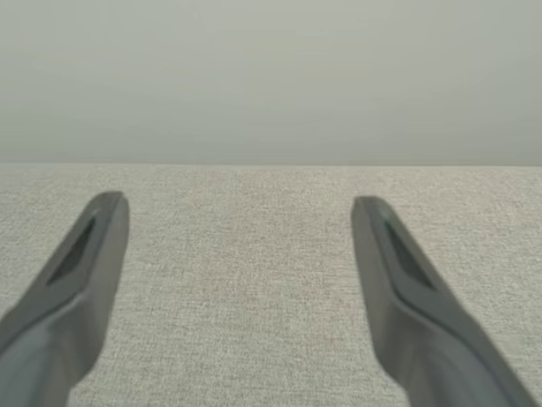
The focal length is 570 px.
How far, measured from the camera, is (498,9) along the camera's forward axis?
0.57m

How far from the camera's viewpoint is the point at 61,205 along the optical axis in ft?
1.34

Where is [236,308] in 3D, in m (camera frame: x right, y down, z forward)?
(-0.020, 0.058, 0.318)

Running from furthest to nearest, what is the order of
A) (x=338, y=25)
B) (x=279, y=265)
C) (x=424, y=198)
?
(x=338, y=25)
(x=424, y=198)
(x=279, y=265)

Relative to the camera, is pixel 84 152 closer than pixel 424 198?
No

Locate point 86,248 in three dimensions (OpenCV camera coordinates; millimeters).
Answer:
(-30, 7, 91)

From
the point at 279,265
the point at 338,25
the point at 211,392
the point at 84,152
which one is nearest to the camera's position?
the point at 211,392

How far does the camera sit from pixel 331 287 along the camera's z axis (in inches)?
13.18

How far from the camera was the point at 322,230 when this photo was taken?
38.6cm

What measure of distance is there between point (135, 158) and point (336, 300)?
44.6 cm

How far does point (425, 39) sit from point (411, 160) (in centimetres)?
14.2

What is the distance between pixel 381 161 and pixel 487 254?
0.32 m

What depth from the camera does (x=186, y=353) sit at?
0.958ft

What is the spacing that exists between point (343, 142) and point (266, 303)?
1.234 ft

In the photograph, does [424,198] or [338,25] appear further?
[338,25]

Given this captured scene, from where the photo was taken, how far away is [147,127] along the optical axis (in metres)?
0.68

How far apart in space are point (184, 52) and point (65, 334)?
0.58 m

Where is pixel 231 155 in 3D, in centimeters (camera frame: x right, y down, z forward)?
(-4.9, -5.9, 68.8)

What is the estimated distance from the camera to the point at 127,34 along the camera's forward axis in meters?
0.61

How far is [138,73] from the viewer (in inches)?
25.20

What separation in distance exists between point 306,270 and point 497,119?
0.39 meters

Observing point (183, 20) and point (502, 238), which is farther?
point (183, 20)

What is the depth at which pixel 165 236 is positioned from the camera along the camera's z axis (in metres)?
0.38
